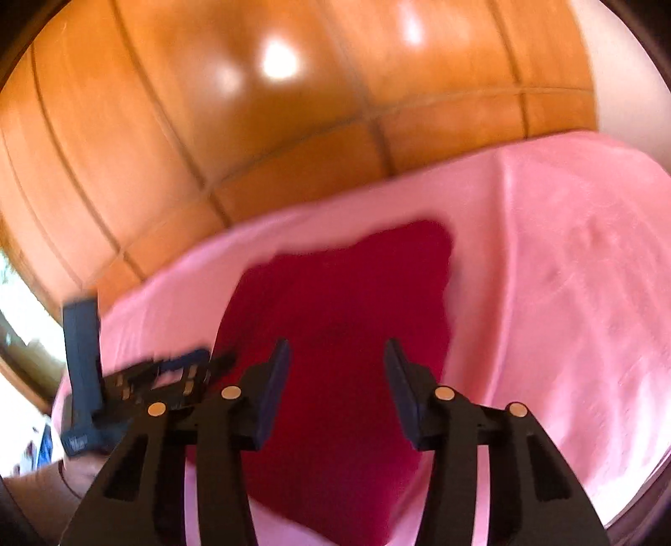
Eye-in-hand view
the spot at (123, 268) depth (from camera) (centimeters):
54.1
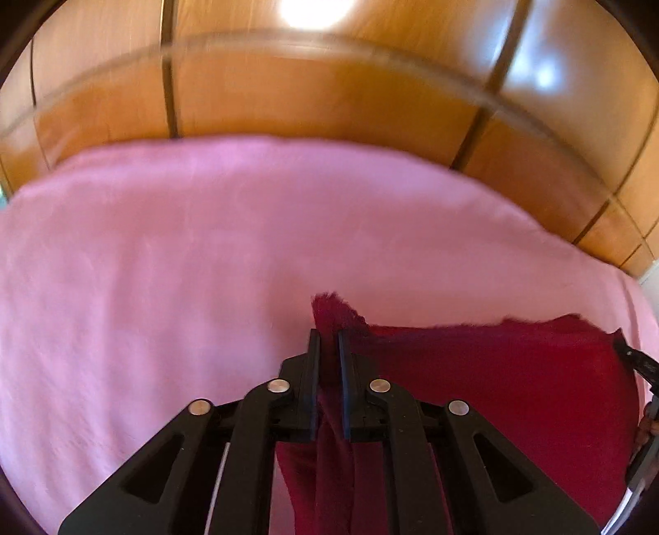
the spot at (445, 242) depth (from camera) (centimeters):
20.7
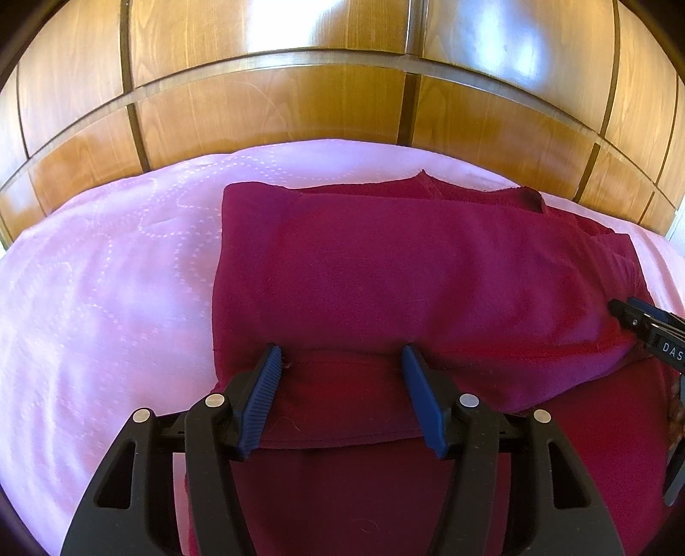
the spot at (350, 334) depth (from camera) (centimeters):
11.8
